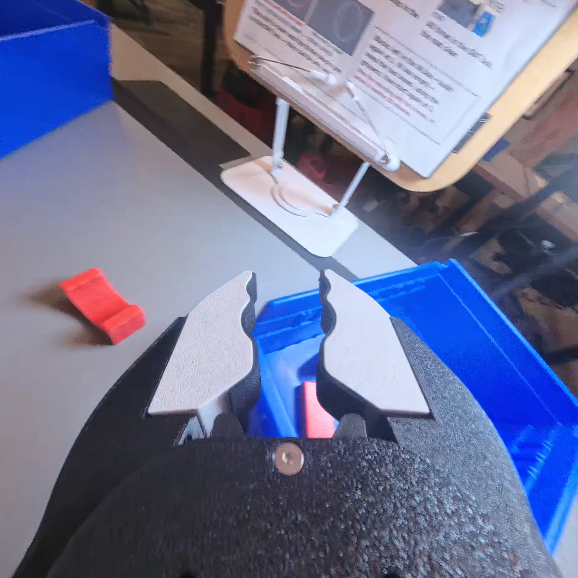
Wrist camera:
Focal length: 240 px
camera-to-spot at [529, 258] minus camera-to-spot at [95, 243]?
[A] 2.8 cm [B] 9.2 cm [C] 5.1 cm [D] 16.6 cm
[D]
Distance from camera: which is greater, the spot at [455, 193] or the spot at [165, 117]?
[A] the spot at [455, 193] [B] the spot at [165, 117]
[A]
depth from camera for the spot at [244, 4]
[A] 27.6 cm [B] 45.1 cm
[A]
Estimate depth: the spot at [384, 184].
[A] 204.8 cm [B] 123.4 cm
[A]
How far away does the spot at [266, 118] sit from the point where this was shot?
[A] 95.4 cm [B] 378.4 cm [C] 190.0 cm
[C]
